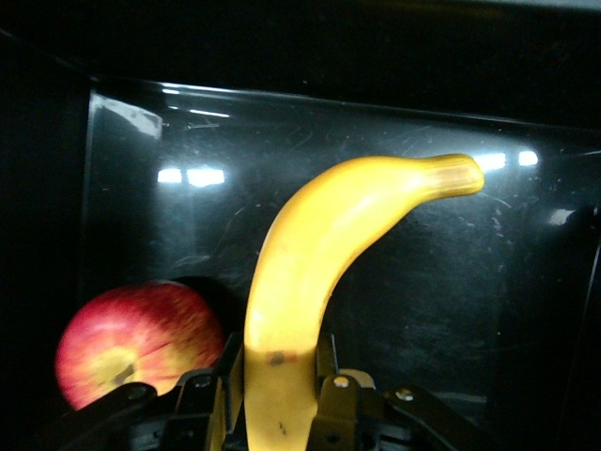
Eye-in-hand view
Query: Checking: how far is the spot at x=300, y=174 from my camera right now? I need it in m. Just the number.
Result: 0.206
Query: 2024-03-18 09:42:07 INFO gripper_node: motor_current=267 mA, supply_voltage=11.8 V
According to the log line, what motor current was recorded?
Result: The recorded motor current was 267 mA.
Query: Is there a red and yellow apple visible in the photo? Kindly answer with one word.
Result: Yes
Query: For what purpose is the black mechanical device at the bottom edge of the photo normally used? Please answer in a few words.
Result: Gripping and holding objects
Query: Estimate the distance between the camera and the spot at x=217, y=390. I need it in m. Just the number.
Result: 0.114
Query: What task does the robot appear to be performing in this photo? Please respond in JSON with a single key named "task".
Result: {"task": "grasping a banana in a dark bin"}
